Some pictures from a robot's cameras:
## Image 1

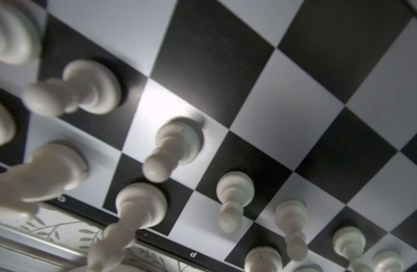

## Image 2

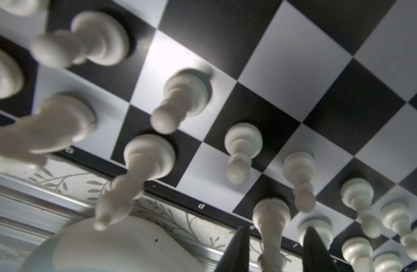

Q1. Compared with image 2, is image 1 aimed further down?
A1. no

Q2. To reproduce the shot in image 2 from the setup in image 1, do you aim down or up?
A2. down

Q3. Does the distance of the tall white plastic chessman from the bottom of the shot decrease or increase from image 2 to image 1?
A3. decrease

